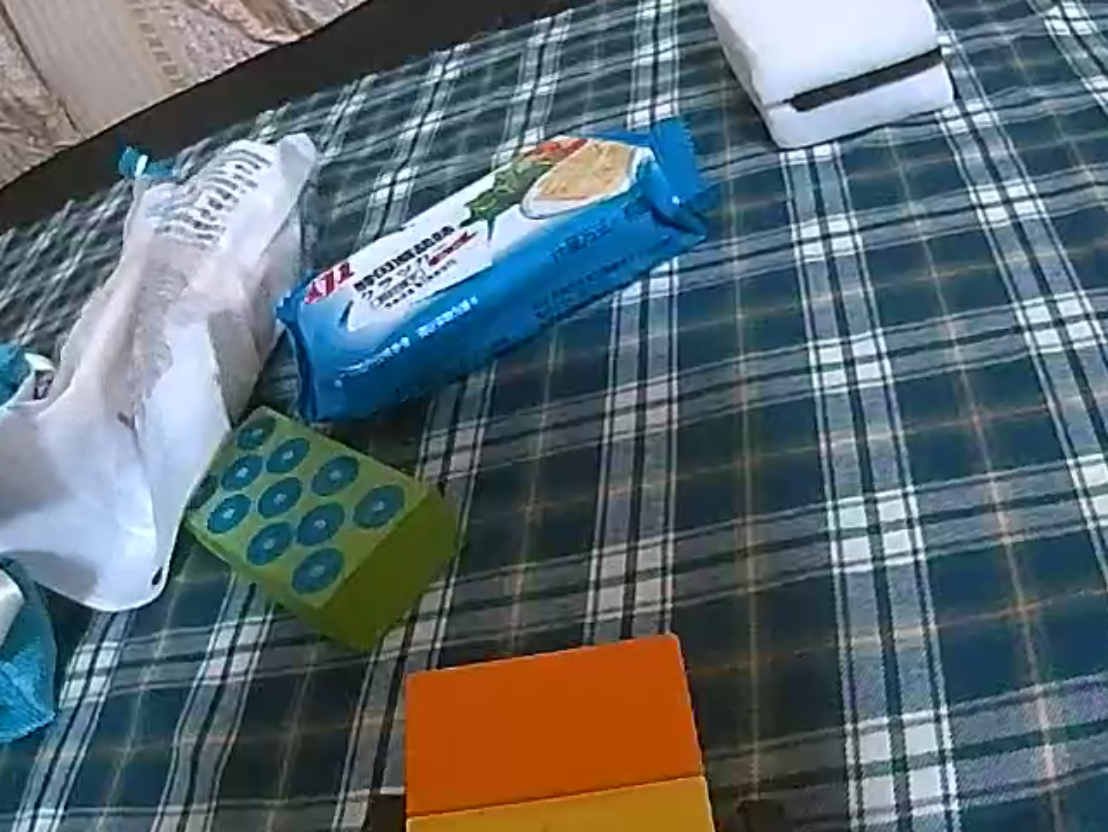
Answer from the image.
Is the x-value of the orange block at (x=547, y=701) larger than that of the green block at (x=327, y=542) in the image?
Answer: yes
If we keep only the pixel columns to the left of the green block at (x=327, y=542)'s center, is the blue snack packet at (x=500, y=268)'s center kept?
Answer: no
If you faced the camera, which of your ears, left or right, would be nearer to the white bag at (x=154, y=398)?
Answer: right
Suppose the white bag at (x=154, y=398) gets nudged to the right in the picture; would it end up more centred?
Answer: yes
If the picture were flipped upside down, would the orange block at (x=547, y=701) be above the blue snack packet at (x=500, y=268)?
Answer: yes
